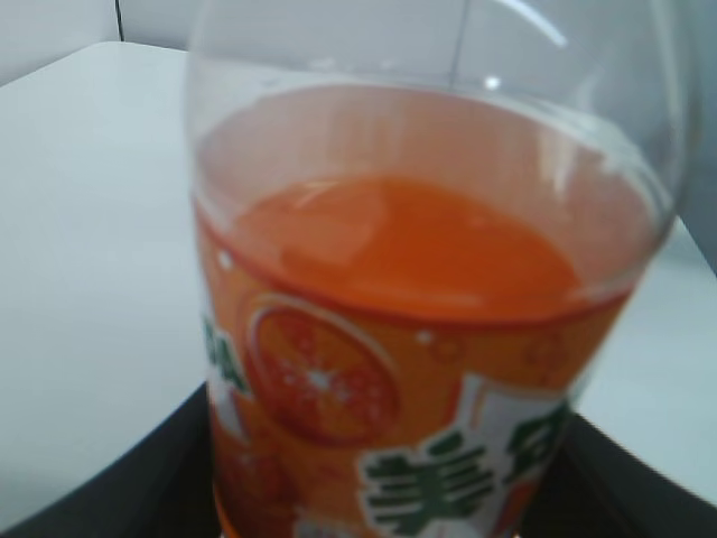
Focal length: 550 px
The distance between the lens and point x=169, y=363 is two hundred fifty-three millimetres.
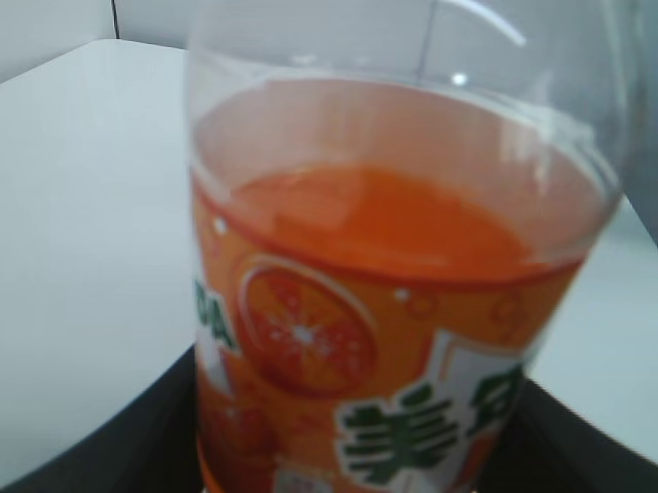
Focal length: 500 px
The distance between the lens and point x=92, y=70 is five hundred fifty-two millimetres.
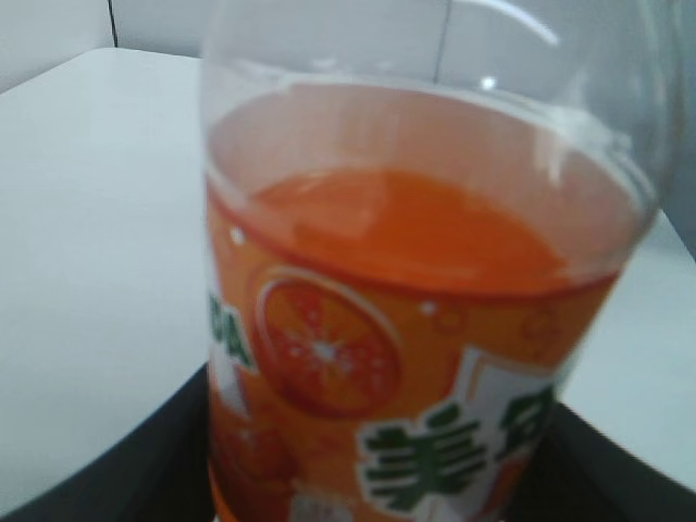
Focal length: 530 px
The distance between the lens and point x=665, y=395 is two hundred fifty-seven millimetres.
